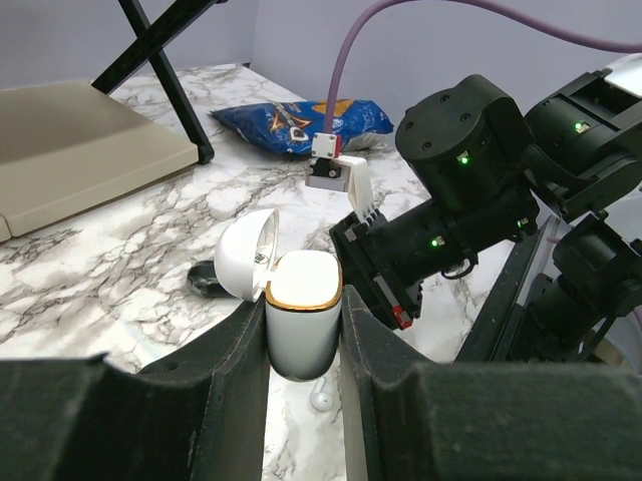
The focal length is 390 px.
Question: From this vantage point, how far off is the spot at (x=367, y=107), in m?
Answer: ~0.677 metres

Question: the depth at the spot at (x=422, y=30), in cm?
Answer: ~69.6 centimetres

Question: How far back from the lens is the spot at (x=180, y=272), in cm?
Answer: ~39.8 centimetres

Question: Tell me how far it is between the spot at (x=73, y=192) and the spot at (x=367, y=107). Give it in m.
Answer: ~0.470 metres

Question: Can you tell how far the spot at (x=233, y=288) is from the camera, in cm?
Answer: ~10.9 centimetres

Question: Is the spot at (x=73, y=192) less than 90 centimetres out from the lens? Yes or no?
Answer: yes

